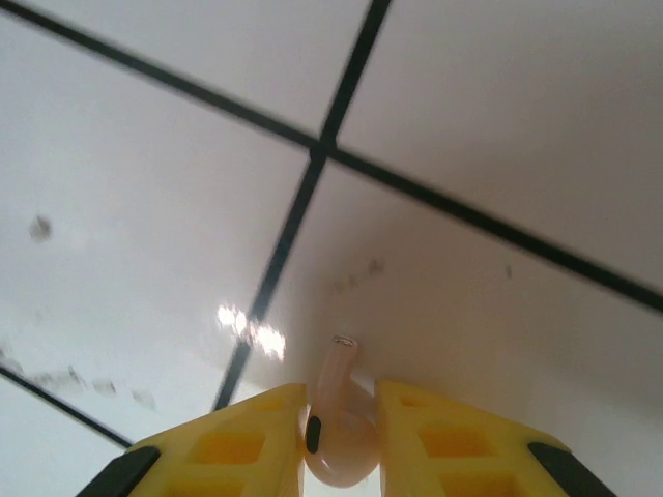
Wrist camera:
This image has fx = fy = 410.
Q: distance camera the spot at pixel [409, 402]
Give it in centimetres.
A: 7.9
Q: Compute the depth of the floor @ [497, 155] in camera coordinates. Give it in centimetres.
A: 7.6
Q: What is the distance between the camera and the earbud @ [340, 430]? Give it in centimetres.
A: 8.8
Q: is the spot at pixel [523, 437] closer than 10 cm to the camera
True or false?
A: True.
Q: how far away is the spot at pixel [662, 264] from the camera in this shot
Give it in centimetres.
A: 7.3
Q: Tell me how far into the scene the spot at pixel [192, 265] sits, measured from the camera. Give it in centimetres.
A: 9.8
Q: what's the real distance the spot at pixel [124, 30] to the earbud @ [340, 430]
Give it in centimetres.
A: 9.8
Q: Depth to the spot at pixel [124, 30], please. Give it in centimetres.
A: 8.8
